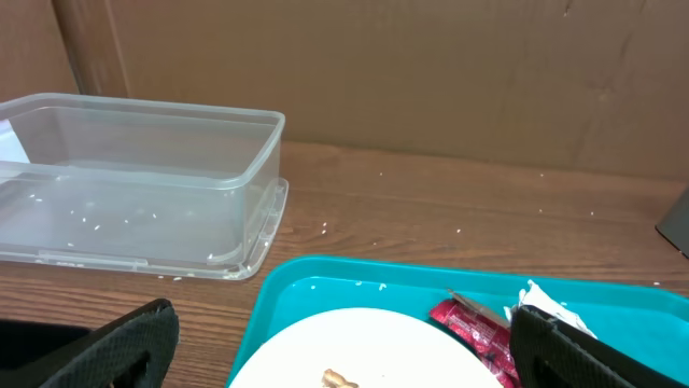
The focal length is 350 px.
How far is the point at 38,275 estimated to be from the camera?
31.8 centimetres

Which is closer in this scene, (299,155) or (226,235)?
(226,235)

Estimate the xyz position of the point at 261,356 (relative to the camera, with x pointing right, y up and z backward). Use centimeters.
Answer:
(-5.7, -10.9, -23.5)

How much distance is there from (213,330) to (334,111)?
1.356ft

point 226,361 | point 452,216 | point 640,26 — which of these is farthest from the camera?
point 640,26

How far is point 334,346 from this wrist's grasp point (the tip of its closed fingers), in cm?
17.8

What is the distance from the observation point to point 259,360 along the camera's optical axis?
0.233 metres

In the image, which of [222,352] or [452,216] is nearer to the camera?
[222,352]

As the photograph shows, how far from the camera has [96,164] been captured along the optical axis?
1.548ft

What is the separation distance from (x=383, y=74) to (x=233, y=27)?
9.82 inches

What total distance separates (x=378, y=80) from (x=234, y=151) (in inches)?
10.28

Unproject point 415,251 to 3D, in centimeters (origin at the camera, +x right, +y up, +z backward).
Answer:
(7.6, -6.2, -38.5)

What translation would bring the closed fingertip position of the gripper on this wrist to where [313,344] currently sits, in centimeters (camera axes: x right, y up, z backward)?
(-2.2, -7.4, -15.7)

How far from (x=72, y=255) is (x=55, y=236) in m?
0.024

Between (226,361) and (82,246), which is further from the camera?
(82,246)

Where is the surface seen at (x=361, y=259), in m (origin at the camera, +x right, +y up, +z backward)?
(0.015, -0.062, -0.338)

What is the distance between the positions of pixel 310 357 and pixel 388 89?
1.442ft

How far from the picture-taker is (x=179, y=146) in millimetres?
445

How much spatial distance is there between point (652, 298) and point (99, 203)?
0.516m

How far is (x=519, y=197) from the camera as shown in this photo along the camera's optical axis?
504mm

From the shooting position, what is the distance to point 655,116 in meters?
0.541

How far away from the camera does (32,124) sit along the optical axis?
41.6 cm

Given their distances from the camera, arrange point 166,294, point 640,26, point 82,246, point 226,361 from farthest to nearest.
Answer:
point 640,26 > point 82,246 > point 166,294 > point 226,361

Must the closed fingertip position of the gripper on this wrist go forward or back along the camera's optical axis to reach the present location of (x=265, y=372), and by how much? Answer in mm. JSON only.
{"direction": "forward", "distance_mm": 134}

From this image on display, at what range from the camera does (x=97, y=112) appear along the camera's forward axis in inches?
16.79

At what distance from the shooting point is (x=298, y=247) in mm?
379

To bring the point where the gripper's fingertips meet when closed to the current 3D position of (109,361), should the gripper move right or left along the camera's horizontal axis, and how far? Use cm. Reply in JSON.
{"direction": "left", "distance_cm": 4.6}
